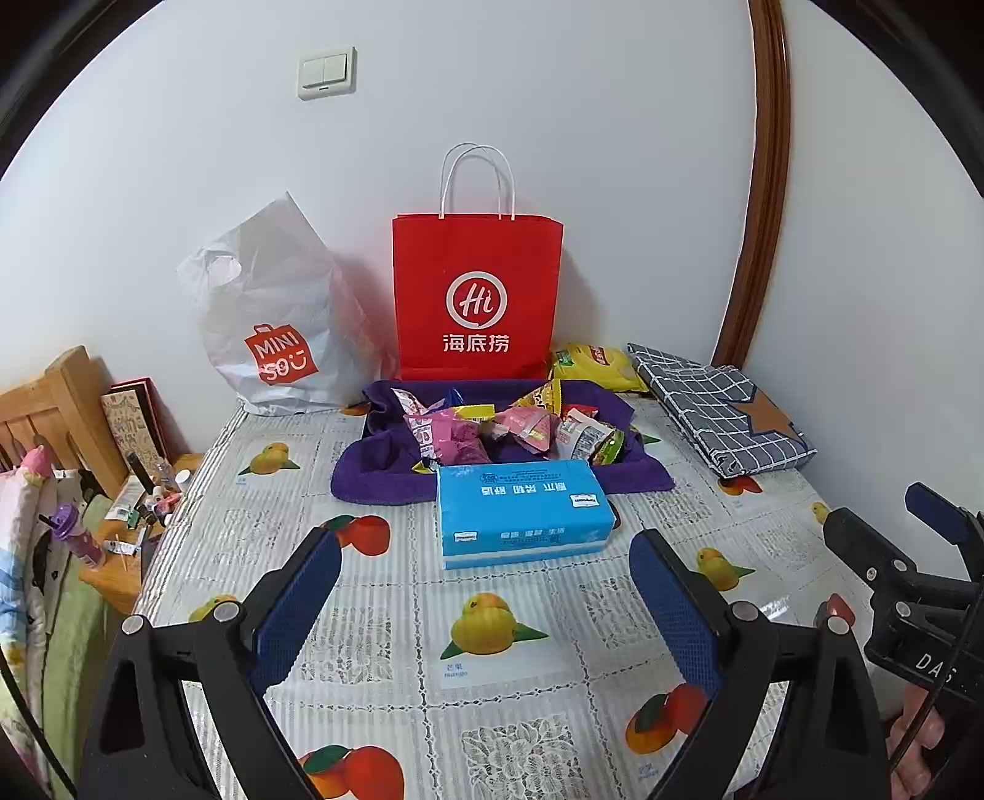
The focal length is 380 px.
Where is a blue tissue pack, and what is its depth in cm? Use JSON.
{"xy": [541, 509], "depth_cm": 31.9}
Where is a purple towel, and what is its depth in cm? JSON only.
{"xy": [374, 471], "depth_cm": 40.6}
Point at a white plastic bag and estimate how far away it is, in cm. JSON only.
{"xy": [281, 323], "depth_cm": 42.3}
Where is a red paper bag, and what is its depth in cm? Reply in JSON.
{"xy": [473, 279], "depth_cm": 48.2}
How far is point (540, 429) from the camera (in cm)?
42.8
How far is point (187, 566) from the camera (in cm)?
28.5
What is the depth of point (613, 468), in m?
0.403
